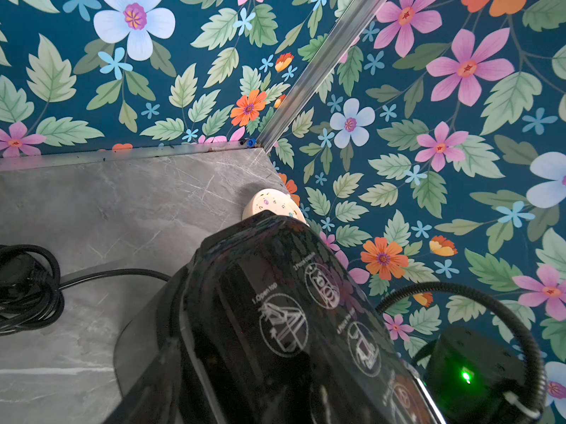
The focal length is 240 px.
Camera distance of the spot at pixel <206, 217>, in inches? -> Approx. 15.1 in
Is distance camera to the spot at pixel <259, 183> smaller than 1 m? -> Yes
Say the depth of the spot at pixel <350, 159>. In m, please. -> Approx. 0.526 m
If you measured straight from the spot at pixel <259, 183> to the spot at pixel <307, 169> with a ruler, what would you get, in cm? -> Approx. 14.5 cm
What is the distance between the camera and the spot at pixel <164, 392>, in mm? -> Approx. 68 mm
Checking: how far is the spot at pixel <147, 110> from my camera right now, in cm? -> Approx. 34.2 cm
